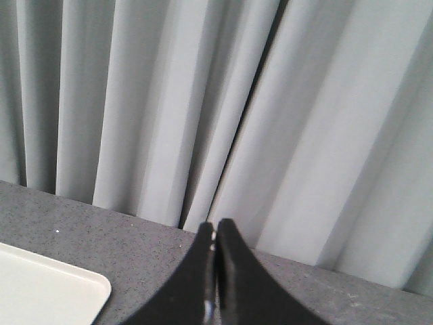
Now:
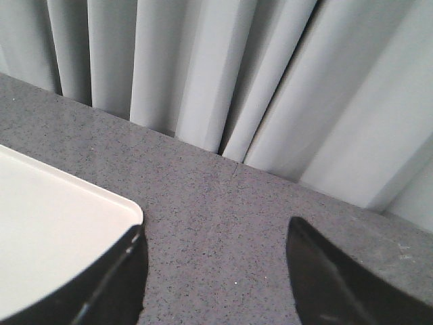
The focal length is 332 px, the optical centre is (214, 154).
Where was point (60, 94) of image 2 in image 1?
[24, 185]
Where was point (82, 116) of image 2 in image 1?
[47, 203]
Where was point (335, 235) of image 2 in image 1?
[292, 291]
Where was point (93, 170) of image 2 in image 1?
[59, 251]
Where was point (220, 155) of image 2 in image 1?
[181, 229]
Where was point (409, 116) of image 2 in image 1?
[332, 178]
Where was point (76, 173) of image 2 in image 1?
[42, 254]
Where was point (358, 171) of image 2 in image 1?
[303, 231]
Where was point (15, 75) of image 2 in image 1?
out of view
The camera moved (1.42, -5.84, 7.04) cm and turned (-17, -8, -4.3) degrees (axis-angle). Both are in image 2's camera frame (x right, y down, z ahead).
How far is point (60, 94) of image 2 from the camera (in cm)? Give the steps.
Same point in image 1: (24, 185)
Lens distortion: small
Without the rotation = (24, 185) rotated by (17, 8, 4.3) degrees = (80, 74)
Disparity in x = 80 - 60 = 20 px
Pixels from centre = 80 - 214 = -134 px
Depth = (focal length × move right - pixels from centre × move ahead) / disparity = (332 × 1.42 - (-134) × 7.04) / 20 = (471.44 - (-943.36)) / 20 = 1414.8 / 20 = 70.7 cm
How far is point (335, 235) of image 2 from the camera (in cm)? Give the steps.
Same point in image 1: (292, 291)
Lens distortion: small
Without the rotation = (292, 291) rotated by (17, 8, 4.3) degrees = (328, 195)
Disparity in y = 195 - 235 = -40 px
Pixels from centre = 195 - 154 = 41 px
Depth = (focal length × move down - pixels from centre × move ahead) / disparity = (332 × (-5.84) - 41 × 7.04) / (-40) = (-1938.88 - 288.64) / (-40) = -2227.52 / (-40) = 55.7 cm
